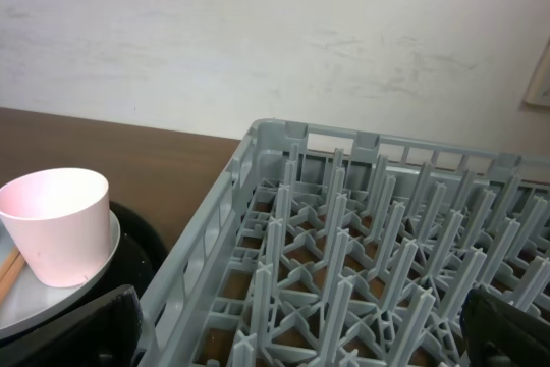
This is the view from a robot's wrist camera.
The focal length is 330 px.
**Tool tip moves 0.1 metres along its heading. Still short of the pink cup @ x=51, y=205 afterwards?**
yes

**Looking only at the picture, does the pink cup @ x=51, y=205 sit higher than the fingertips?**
yes

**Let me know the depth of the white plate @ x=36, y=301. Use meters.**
0.273

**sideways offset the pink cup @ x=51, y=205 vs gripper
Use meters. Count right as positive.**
-0.216

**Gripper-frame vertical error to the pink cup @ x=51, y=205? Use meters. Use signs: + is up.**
-0.066

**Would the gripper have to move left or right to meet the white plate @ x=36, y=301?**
left

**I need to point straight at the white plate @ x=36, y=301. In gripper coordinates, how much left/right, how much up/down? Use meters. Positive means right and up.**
-0.218, -0.132

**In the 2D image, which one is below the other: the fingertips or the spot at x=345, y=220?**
the fingertips

